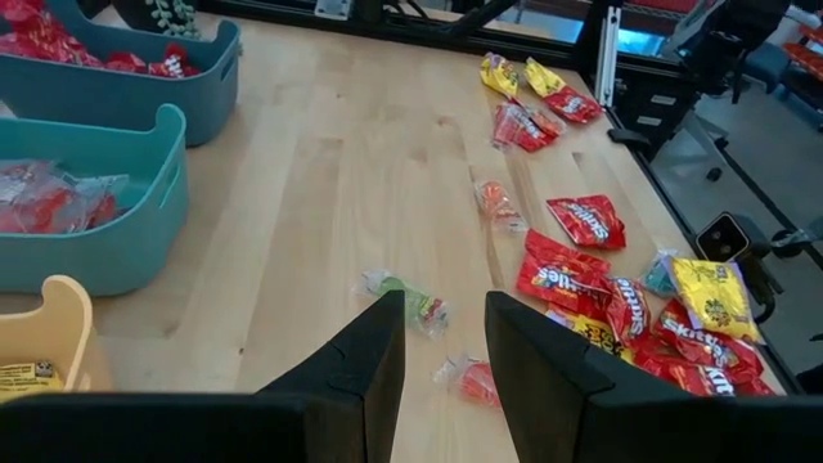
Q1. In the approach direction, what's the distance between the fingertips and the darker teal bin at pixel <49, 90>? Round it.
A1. 27 centimetres.

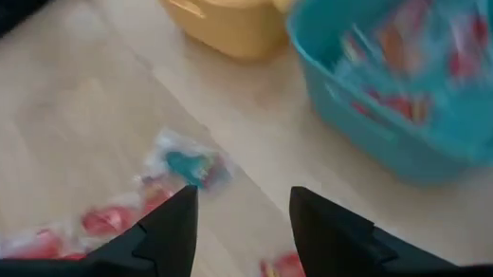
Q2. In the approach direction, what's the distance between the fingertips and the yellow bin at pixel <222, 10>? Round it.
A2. 14 centimetres.

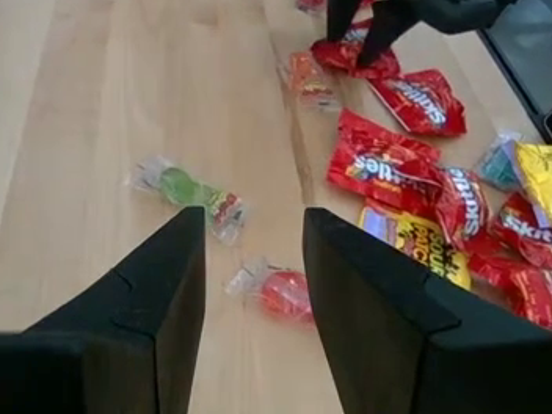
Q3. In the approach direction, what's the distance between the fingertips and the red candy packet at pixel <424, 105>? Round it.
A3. 30 centimetres.

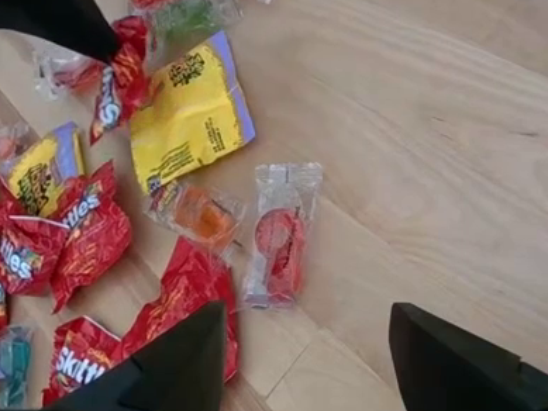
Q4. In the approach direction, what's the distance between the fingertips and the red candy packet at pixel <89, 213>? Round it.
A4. 17 centimetres.

